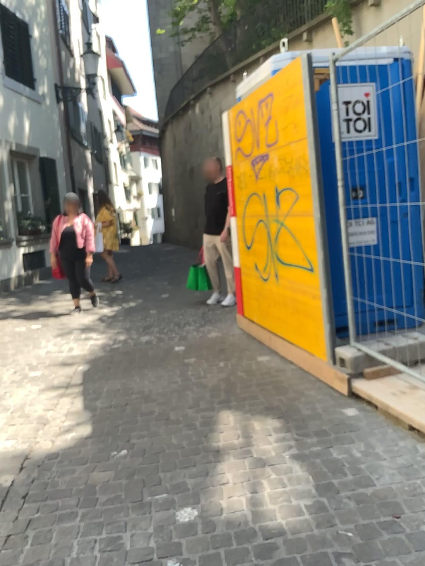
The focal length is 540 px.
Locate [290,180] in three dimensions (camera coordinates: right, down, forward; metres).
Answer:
(0.56, -0.74, 3.85)

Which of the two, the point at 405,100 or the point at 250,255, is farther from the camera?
the point at 250,255

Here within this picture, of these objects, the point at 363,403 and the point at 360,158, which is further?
the point at 360,158

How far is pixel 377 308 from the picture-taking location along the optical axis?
4.43 metres

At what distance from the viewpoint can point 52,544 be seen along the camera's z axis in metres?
2.18

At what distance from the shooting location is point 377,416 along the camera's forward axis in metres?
3.02

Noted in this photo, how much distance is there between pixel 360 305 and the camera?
4414 mm

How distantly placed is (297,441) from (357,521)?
2.48 feet

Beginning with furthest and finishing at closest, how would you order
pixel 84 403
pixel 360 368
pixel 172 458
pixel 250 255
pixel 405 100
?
pixel 250 255
pixel 405 100
pixel 84 403
pixel 360 368
pixel 172 458

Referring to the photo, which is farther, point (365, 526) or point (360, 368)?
point (360, 368)

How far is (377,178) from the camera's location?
14.0 ft

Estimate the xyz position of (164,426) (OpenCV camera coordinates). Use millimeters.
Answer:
(-285, 858, 3222)

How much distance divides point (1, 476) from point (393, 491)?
1.93m

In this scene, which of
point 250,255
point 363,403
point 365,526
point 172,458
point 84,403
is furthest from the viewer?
point 250,255

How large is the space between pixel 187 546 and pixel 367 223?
302cm

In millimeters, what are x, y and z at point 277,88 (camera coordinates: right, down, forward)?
(469, -1405, 3835)

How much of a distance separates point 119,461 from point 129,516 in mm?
530

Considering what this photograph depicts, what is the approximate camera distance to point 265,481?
248 centimetres

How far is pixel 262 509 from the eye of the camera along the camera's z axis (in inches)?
89.2

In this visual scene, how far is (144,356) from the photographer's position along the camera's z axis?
4.75 metres

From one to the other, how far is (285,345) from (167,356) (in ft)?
3.43

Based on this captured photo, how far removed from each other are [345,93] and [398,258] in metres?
1.39

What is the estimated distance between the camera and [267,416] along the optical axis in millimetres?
3212
